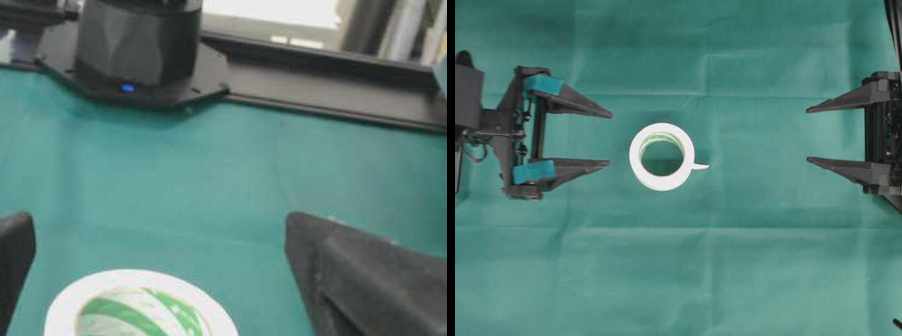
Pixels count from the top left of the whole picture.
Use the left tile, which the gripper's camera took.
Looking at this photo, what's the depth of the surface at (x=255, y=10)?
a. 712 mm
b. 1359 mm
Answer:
b. 1359 mm
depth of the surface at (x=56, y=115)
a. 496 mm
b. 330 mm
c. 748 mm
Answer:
c. 748 mm
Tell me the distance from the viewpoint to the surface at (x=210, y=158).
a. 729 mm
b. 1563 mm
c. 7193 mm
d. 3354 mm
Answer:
a. 729 mm
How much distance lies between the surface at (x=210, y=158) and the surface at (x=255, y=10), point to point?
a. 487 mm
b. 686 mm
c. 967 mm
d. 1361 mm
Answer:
b. 686 mm
